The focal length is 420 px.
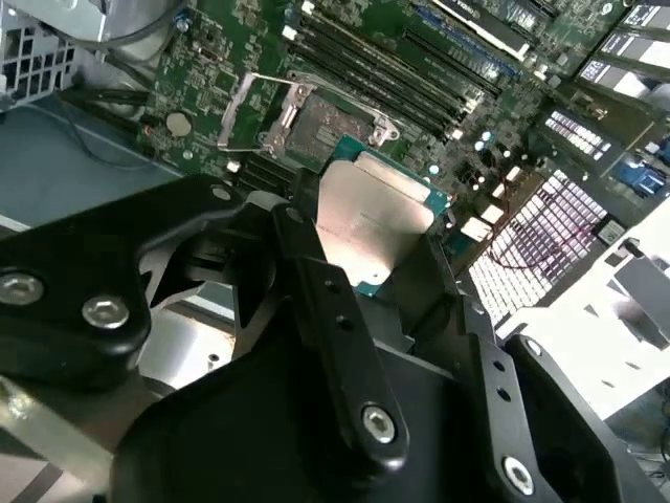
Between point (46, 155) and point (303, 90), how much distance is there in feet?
0.640

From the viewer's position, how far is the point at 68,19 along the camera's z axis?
234 millimetres

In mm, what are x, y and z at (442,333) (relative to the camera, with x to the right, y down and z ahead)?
(30, 23, 116)

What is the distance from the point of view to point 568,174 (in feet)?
0.996

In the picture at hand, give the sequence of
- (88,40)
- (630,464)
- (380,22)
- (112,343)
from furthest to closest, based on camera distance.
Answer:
(380,22), (88,40), (630,464), (112,343)

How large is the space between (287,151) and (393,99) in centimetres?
9.7

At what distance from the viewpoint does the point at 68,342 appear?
2.26 inches

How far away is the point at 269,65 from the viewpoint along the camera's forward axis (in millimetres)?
321

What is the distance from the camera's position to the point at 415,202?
14.3 cm

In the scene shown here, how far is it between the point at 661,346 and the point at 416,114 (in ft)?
1.216

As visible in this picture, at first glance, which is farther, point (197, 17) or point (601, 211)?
point (197, 17)

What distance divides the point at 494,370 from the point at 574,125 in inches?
10.57

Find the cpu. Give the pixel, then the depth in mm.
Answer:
[372,224], 147 mm

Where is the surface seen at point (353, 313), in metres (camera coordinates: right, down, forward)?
(0.004, 0.013, 0.083)

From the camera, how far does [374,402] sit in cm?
6.5

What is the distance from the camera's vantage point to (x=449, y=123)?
1.096 feet

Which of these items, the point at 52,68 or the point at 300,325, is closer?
the point at 300,325

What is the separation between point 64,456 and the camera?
59 mm
